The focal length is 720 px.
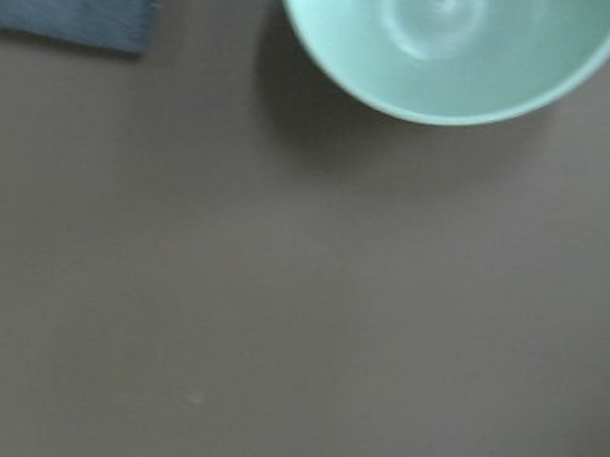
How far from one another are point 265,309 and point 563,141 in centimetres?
15.2

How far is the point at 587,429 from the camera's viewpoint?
0.322m

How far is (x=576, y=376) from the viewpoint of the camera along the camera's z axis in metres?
0.323

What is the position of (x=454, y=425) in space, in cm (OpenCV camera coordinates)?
(6.6, 8.8, 32.4)

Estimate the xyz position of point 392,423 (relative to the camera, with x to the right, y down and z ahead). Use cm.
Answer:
(3.9, 8.8, 32.5)

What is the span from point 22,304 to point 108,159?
0.261 feet

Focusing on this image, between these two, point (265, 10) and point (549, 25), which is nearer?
point (549, 25)

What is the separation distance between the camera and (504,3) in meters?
0.318

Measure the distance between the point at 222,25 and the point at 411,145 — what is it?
0.338 feet

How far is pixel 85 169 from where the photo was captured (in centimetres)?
33.4

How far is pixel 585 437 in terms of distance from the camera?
12.67 inches

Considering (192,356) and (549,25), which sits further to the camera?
(192,356)

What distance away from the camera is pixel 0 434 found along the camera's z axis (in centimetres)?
33.0

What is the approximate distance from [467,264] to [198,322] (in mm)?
124

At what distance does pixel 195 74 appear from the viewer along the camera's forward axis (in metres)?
0.334

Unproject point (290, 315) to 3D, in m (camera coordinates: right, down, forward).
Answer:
(-0.006, 0.040, 0.328)

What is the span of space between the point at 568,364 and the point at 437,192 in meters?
0.095

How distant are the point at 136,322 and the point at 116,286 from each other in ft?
0.063

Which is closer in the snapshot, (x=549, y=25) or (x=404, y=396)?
(x=549, y=25)

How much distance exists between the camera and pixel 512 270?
0.326m

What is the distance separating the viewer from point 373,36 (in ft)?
1.056
